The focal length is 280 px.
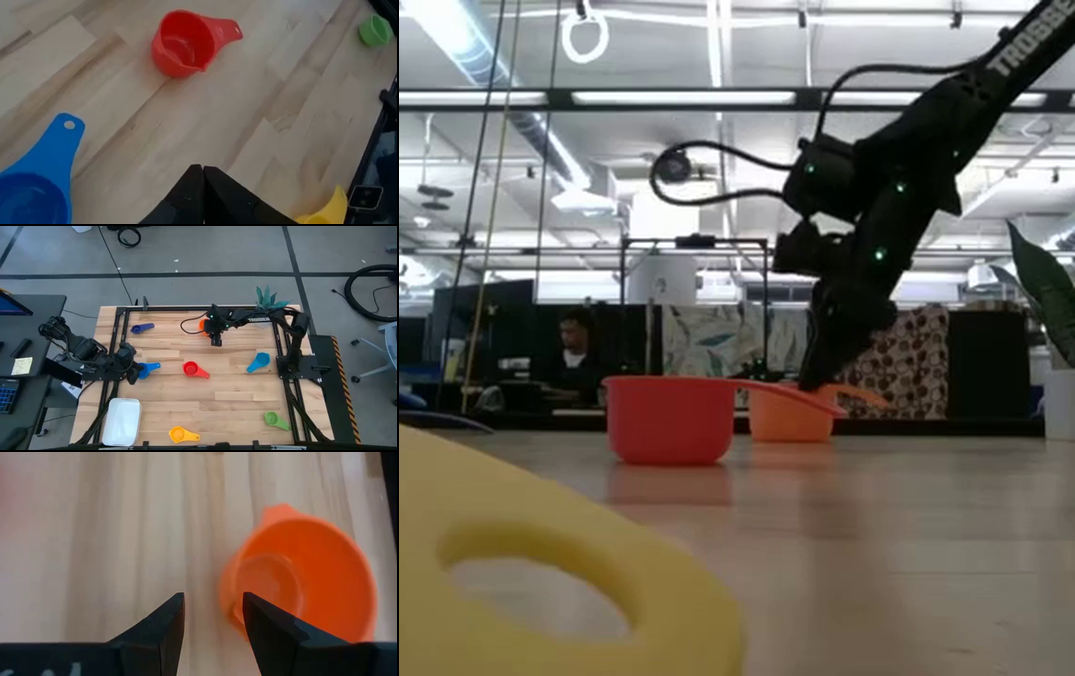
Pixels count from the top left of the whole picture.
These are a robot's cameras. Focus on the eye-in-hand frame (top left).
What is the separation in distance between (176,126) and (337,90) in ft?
1.09

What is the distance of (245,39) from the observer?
45.2cm

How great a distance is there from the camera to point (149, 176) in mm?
323

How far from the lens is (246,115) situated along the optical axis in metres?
0.41

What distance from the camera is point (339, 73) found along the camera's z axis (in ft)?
1.79

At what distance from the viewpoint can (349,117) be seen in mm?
529

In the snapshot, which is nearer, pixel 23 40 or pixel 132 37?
pixel 23 40

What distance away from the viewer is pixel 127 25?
0.36m

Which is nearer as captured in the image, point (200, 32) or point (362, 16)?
point (200, 32)

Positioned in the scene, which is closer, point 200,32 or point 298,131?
point 200,32

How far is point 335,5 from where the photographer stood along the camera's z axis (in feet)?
1.96

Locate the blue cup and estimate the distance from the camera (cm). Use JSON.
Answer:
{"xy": [16, 210], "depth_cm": 23.9}

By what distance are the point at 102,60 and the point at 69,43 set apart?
40mm

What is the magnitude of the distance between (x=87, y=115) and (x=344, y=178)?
420 millimetres

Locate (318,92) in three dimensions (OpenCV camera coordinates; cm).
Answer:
(20.4, -3.1, 50.3)

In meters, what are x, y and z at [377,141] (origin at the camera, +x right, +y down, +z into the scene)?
(0.337, 0.056, 0.552)

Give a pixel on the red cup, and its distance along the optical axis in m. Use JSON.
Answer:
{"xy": [186, 44], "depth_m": 0.388}

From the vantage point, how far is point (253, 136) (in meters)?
0.41

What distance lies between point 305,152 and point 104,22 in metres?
0.35
